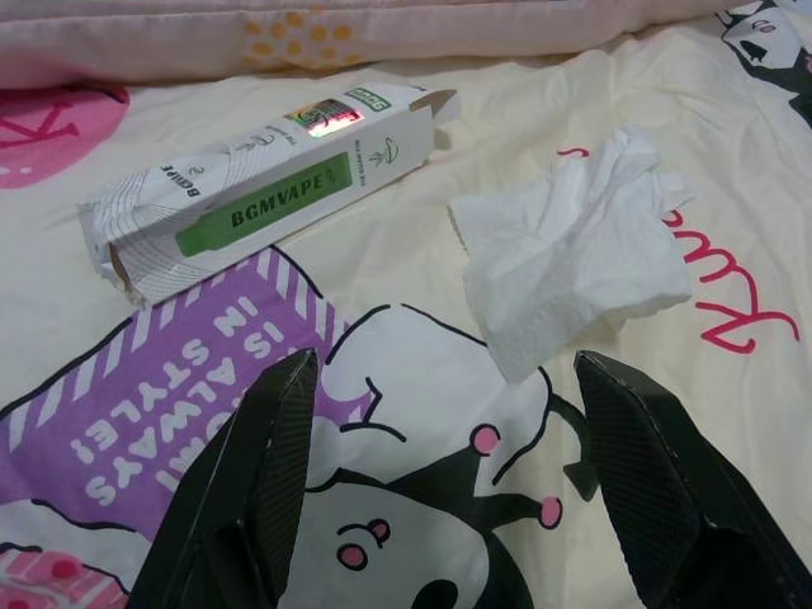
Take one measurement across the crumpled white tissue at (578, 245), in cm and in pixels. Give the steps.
Actual span ≈ 10.8 cm
Edge pixels: (467, 299), (684, 194)
Span in pixels = √((684 − 467)² + (299 − 194)²) = 241 px
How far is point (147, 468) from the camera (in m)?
0.167
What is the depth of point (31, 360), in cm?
17.1
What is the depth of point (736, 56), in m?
0.340
